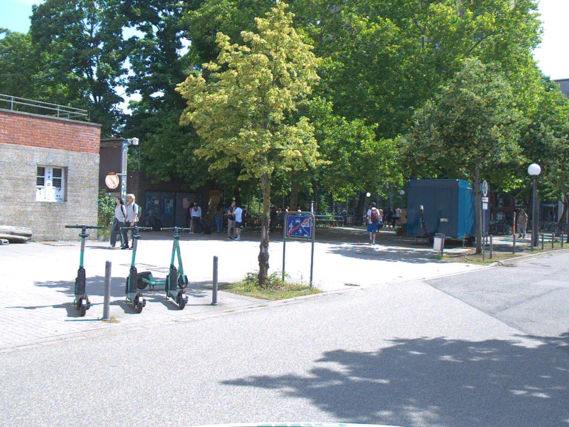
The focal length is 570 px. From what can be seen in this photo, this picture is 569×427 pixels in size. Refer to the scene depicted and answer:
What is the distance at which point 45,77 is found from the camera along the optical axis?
109 feet

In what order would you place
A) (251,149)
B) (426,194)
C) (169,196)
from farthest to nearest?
1. (169,196)
2. (426,194)
3. (251,149)

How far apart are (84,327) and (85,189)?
14.2 metres

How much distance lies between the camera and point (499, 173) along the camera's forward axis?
33235 mm

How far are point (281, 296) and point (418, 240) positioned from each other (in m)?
20.7

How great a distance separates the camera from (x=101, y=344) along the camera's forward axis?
6.88 m

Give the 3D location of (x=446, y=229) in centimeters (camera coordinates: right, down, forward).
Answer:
(733, 68, 2620)

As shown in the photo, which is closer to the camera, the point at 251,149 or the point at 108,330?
the point at 108,330

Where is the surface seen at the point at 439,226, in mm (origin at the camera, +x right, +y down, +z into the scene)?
(7159, 565, 26751)

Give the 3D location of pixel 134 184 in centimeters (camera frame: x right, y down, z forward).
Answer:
(-839, -155, 3204)

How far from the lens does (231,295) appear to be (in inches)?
434

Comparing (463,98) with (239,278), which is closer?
(239,278)

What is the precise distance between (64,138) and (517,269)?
53.0ft

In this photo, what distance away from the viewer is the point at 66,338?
7.08 meters

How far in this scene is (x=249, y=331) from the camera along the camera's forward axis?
25.8ft

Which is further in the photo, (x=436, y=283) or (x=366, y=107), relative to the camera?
(x=366, y=107)

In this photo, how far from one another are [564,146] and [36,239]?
23625 mm

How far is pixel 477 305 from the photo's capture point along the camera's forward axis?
1090 centimetres

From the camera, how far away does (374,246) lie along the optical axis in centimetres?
2509

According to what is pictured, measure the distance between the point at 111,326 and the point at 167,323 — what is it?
0.83 m

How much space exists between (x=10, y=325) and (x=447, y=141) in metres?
19.0

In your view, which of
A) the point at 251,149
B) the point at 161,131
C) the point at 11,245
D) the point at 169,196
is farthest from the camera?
the point at 169,196

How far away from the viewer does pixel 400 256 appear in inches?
865
